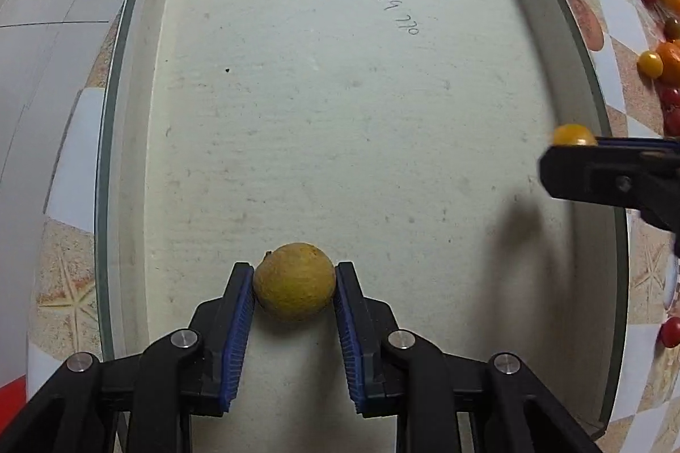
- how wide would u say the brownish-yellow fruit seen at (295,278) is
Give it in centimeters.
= 2.6
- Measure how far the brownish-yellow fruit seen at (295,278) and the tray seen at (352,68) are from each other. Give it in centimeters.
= 9.2
